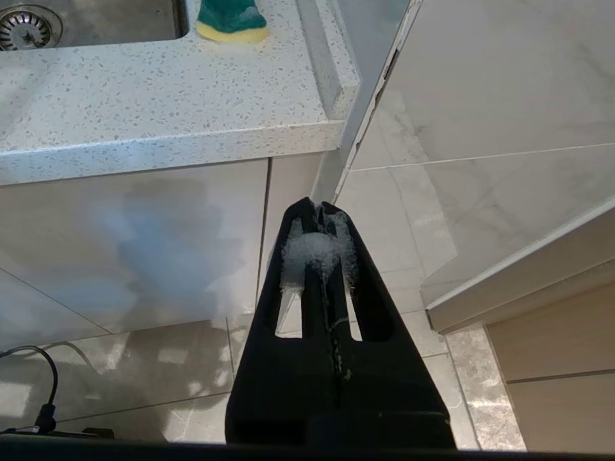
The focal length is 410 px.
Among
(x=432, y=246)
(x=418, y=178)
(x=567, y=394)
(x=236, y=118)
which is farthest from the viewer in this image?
(x=567, y=394)

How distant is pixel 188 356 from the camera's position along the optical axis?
3.093ft

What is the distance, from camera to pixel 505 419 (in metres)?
1.007

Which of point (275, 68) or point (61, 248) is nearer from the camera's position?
point (275, 68)

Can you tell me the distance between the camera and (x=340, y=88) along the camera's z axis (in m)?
0.274

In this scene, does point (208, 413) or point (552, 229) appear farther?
point (208, 413)

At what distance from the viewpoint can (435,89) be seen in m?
0.269

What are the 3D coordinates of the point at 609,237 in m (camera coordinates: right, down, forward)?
(0.379, 0.009, 0.544)

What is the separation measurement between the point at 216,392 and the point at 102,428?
25.9 cm

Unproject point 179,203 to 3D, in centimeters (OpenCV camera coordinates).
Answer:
(-12.8, -2.6, 40.2)

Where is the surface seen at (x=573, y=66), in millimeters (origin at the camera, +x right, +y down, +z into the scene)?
(169, -104, 273)

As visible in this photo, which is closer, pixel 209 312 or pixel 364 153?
pixel 364 153

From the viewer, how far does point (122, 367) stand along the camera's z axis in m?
0.910

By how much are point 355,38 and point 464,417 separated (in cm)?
98.0

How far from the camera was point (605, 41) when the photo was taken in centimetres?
25.6

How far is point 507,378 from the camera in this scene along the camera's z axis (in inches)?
39.59

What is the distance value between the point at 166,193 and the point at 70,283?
0.287 m

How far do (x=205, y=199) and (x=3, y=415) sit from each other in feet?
2.737

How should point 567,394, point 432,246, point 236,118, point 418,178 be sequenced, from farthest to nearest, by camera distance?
point 567,394
point 432,246
point 418,178
point 236,118

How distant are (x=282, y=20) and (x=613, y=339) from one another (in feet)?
2.490

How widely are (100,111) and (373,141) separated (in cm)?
20.0

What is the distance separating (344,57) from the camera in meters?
0.276

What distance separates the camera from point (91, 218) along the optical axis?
15.48 inches
